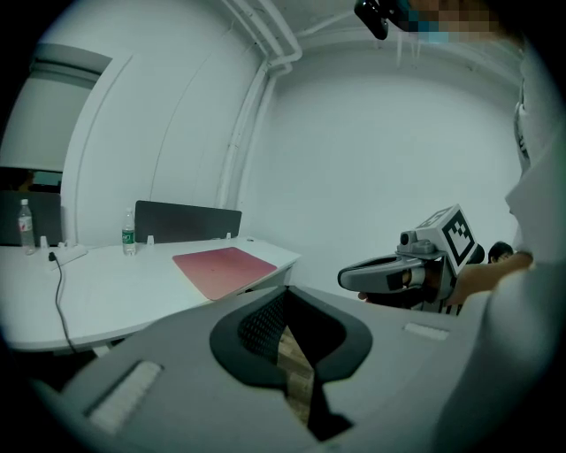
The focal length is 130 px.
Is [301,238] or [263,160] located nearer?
[301,238]

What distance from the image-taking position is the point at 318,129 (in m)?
1.072

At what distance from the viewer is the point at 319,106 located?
1.060m

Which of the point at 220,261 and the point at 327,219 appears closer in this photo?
the point at 220,261

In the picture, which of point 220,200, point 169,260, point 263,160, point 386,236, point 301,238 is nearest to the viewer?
point 169,260

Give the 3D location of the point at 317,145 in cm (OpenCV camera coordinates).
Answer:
(29.7, -71.3, 107.9)

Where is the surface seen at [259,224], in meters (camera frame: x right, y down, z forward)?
(-0.258, -0.004, 1.339)

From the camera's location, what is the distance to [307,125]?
112.3 centimetres

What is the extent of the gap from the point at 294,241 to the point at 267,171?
0.757 m

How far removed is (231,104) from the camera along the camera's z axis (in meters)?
0.880

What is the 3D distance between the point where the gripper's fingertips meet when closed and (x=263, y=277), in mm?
568

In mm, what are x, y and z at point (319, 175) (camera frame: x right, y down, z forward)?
(295, -417, 1074)

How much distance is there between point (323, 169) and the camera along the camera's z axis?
41.79 inches

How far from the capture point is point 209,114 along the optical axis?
76.8cm

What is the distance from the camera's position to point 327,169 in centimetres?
104.4

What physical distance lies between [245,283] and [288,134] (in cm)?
136.8

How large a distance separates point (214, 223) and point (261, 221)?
484 millimetres

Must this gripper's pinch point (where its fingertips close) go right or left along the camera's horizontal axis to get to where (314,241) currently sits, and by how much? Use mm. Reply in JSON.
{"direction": "right", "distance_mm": 237}

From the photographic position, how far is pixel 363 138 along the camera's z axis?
901 mm

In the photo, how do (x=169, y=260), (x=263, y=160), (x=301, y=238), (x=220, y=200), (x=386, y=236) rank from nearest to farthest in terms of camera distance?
1. (x=169, y=260)
2. (x=386, y=236)
3. (x=220, y=200)
4. (x=301, y=238)
5. (x=263, y=160)

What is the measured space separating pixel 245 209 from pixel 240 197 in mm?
161

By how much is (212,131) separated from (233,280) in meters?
1.082

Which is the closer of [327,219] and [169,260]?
[169,260]

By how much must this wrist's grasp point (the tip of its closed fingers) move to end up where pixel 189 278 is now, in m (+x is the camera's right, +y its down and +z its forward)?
(-0.393, 0.164, 0.341)

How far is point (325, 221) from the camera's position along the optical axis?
105.2 centimetres

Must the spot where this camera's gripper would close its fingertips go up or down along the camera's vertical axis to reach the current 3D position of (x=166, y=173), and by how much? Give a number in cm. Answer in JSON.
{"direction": "up", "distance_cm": 38.4}

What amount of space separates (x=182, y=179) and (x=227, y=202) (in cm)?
44.3
